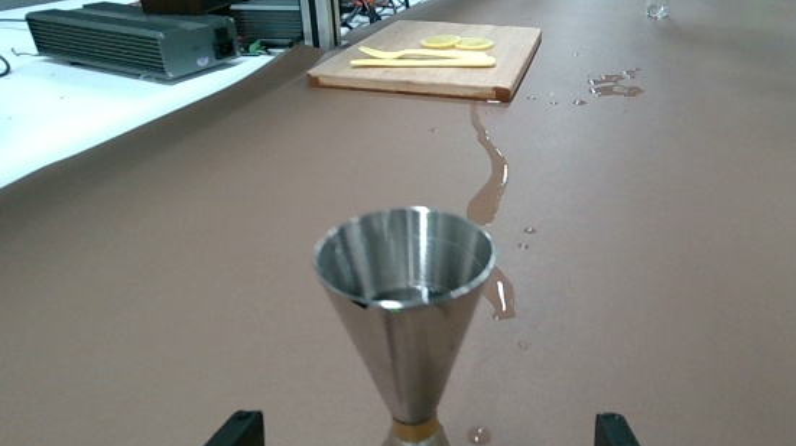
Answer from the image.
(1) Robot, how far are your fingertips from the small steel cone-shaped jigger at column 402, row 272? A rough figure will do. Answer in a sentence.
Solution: The gap from the gripper tips to the small steel cone-shaped jigger at column 402, row 272 is around 5 cm.
